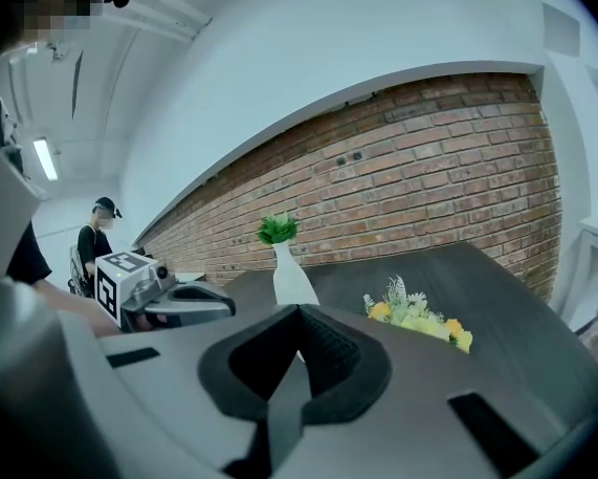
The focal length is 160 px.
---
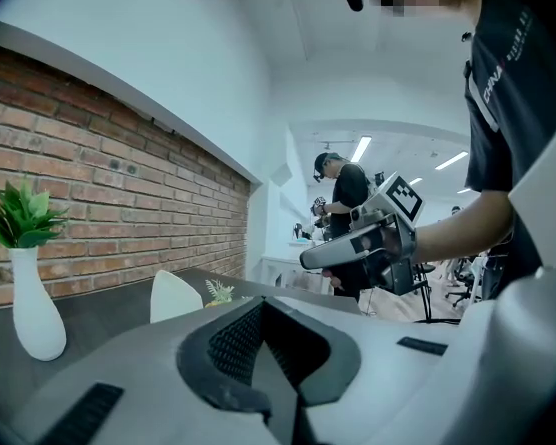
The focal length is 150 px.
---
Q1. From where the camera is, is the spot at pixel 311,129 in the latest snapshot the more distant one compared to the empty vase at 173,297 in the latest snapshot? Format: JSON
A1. {"result": true}

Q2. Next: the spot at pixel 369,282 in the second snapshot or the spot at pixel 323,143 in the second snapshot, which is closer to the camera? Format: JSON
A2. {"result": "spot at pixel 369,282 in the second snapshot"}

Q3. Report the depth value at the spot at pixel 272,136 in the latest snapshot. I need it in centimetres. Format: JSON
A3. {"result_cm": 143}

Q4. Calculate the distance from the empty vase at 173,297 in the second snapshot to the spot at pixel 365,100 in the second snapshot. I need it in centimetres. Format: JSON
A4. {"result_cm": 208}

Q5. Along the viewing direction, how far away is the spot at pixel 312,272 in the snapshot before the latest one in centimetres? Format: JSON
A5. {"result_cm": 73}

